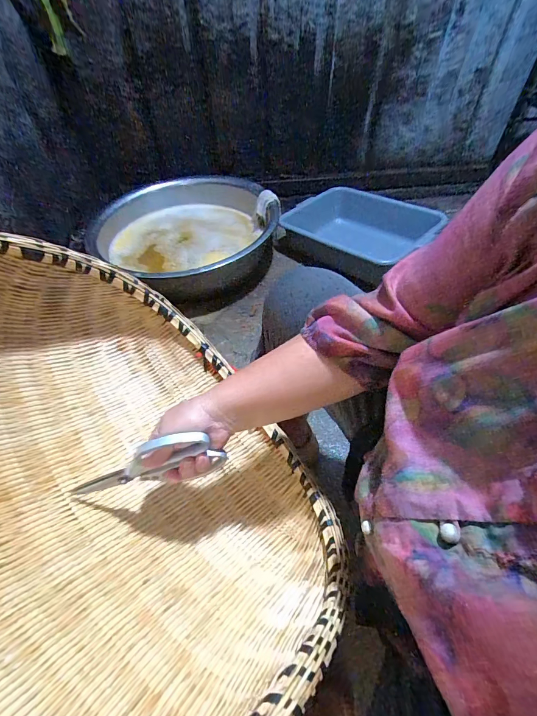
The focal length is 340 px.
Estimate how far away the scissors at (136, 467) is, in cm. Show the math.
Edge pixels: (73, 488), (226, 460)
True span parallel to the image plane ~ 18.9 cm
Span in the image = sqrt((226 - 73)**2 + (488 - 460)**2) = 156 px
Distance = focal length * true span / span in the image = 340 * 18.9 / 156 = 41.2 cm
